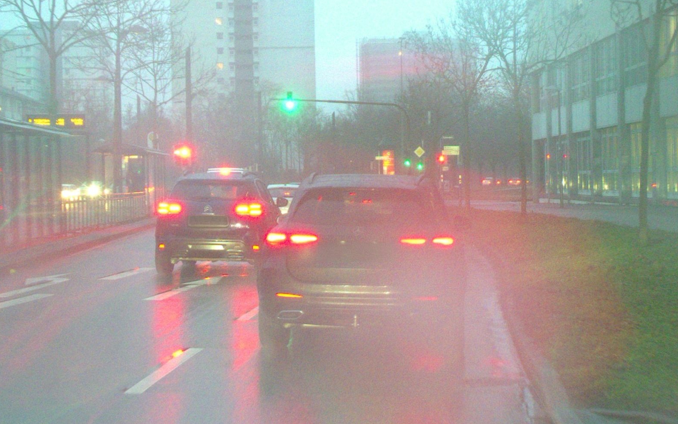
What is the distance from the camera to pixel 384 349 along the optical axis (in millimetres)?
12265

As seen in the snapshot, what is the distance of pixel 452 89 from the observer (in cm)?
1038

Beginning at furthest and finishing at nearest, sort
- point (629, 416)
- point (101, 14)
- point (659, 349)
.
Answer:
point (101, 14), point (659, 349), point (629, 416)

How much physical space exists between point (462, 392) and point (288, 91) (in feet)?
9.32

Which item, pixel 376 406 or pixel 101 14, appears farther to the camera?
pixel 101 14

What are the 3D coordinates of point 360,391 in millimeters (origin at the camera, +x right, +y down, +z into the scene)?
(176, 1476, 12232)

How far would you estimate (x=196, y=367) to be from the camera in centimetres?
1209

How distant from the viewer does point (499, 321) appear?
40.0 ft

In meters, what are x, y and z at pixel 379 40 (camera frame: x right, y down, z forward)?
(0.34, -1.43, 12.35)

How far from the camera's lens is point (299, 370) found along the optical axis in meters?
12.3

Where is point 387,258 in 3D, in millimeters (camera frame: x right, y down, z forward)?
(401, 383, 12305)

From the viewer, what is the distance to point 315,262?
12.3m

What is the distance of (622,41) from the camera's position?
1026 cm

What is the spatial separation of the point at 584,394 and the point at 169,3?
2911 cm

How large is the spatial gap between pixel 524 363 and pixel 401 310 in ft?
6.47

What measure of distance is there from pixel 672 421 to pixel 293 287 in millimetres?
3782

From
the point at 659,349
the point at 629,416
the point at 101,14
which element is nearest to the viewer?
the point at 629,416

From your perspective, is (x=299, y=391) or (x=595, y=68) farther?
(x=299, y=391)

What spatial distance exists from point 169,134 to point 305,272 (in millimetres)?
52640

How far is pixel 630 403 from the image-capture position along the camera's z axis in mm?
10169

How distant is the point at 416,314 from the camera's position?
12.3 m

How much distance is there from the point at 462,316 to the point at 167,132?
53268 mm
